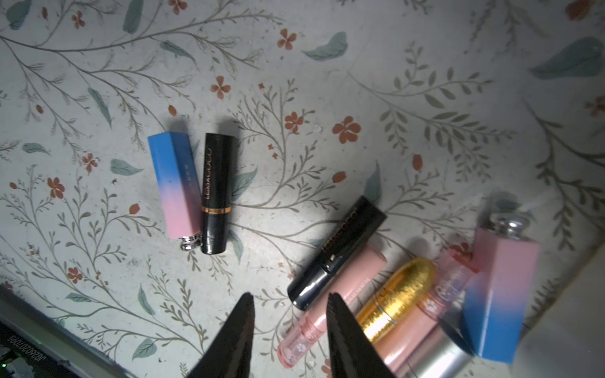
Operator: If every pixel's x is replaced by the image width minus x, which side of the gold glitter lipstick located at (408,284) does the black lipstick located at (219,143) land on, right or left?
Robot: right
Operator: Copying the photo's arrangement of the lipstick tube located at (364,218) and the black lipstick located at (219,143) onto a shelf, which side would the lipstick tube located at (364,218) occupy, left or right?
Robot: right
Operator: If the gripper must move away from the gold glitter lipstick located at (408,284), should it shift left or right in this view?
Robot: left
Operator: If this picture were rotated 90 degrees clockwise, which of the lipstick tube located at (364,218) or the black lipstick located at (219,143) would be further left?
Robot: the lipstick tube
